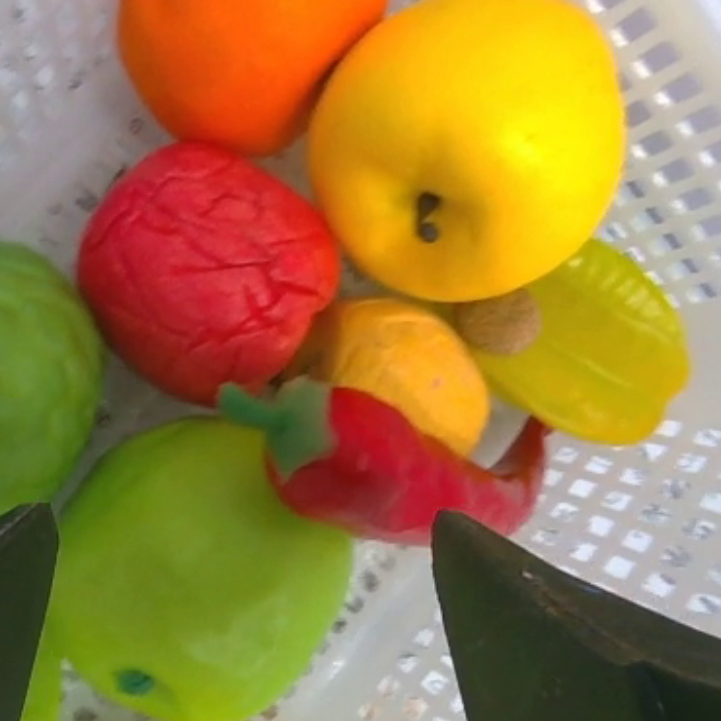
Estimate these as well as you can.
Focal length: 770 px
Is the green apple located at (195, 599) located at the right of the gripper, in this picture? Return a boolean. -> false
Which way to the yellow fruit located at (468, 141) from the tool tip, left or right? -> right
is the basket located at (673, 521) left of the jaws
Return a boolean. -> false
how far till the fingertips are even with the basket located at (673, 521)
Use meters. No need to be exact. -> 0.05
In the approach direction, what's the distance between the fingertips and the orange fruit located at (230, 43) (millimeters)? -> 100
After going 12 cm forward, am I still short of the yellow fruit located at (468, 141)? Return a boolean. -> false
